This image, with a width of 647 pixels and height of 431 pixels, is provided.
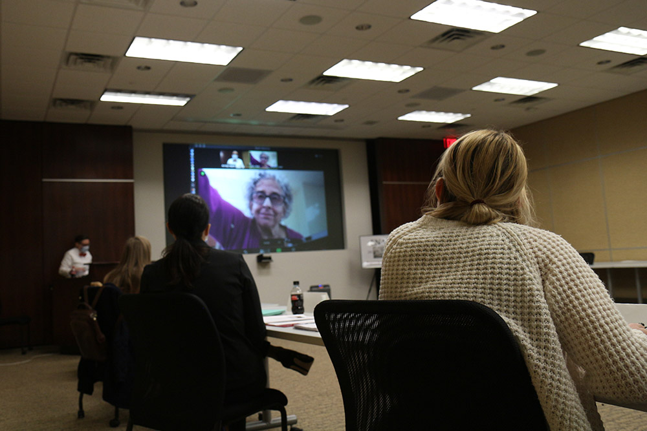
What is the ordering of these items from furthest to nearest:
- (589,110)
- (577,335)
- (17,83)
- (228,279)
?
(589,110), (17,83), (228,279), (577,335)

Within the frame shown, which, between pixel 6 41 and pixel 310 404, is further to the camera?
pixel 6 41

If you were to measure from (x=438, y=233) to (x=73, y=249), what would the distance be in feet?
27.5

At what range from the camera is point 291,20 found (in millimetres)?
5645

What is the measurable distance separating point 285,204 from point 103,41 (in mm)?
5295

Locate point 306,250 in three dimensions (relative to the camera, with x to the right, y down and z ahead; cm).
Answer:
(-34, 68, 1081)

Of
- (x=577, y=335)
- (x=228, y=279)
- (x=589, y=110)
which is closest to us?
(x=577, y=335)

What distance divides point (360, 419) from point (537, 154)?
1092 cm

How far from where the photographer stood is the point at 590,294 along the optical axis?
1.10 meters

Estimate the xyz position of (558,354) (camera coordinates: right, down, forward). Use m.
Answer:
(0.46, 0.27, 1.08)

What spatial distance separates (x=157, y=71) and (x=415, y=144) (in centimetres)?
649

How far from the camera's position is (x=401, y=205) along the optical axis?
11.6 metres

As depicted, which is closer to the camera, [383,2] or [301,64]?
[383,2]

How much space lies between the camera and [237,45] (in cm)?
620

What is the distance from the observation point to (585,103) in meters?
9.83

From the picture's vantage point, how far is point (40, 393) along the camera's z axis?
5.12 m

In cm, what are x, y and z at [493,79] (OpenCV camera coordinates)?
(251, -201, 816)

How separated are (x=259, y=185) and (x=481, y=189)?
9290 millimetres

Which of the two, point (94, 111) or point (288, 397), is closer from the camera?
point (288, 397)

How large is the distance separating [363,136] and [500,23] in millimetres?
5369

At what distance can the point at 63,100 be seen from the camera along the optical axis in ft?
25.8

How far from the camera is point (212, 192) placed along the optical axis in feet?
32.9

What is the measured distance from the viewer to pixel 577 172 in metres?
10.4
